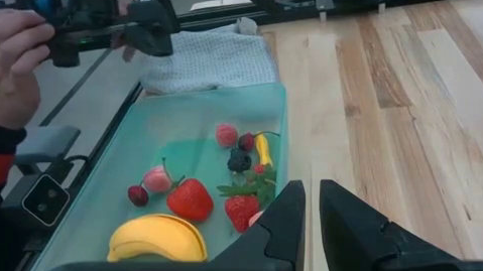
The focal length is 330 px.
For pointing straight at the banana at (159,234), is the needed shift up or down in the camera frame?
(A) down
(B) up

A

For pointing straight at the red strawberry at (191,204), is the needed shift up or down in the camera frame?
(A) down
(B) up

A

If we only count the gripper's forward direction, how far is the banana at (159,234) from the fingertips?
(A) 27.5 cm
(B) 97.1 cm
(C) 51.6 cm
(D) 14.6 cm

D

How far are the pincers' tips from the container at (170,122)?
(A) 119.8 cm
(B) 34.1 cm
(C) 78.8 cm
(D) 51.9 cm

B

Determine the left-right offset of the banana at (159,234) from the fingertips.
(A) 11.9 cm right
(B) 11.9 cm left

B

Is the tool tip left of the red strawberry at (191,204)?
(A) Yes
(B) No

B

Along the gripper's pointing direction, how far is the fingertip plane from the red strawberry at (191,204)?
(A) 17.8 cm
(B) 37.1 cm

A

